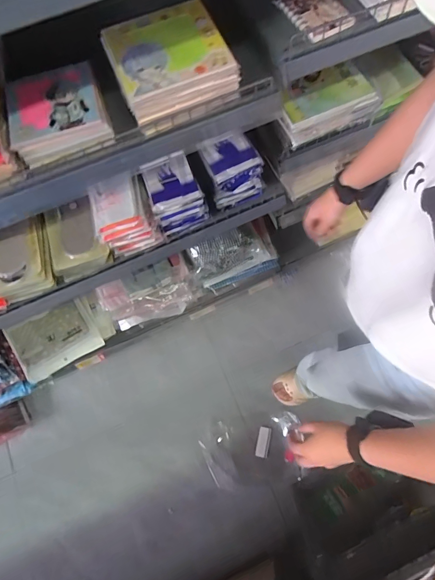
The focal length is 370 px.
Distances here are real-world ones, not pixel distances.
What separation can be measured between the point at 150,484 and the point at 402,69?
141.7 cm

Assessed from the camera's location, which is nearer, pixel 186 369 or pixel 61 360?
pixel 61 360

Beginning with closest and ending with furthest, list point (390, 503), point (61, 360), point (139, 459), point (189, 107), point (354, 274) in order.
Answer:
point (354, 274) < point (189, 107) < point (390, 503) < point (61, 360) < point (139, 459)

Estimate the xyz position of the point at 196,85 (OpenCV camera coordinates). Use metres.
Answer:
(-0.030, -0.309, 0.560)

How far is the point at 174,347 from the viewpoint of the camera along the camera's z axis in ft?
4.526

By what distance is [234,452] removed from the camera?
1.267m

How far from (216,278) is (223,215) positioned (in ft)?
1.315

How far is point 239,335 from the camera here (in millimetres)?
1403

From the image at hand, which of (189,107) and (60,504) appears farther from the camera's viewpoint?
(60,504)

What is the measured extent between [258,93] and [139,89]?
199mm

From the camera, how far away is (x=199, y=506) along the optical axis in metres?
1.217

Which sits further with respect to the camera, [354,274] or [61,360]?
[61,360]

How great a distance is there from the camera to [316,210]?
2.091ft

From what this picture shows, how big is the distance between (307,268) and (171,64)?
978 mm

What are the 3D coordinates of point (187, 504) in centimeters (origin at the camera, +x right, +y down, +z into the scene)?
(-9.4, 71.2, 123.1)

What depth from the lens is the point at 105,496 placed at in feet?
4.192

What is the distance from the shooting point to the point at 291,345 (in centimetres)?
137.6

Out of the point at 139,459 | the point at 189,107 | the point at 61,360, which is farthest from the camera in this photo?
the point at 139,459

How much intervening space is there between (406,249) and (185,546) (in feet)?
4.064

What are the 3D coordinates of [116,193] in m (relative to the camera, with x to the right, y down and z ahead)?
(-0.197, -0.190, 0.751)

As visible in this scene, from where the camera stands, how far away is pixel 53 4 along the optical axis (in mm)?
397

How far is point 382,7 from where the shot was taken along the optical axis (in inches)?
21.76

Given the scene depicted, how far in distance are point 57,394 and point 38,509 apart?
1.178ft
